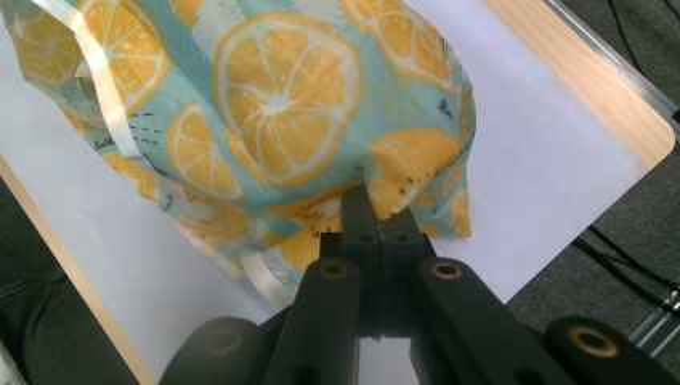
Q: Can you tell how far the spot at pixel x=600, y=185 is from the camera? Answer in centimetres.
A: Depth: 35.2cm.
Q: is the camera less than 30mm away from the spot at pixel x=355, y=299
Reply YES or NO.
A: NO
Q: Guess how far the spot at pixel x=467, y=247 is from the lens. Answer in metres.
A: That's 0.343m.
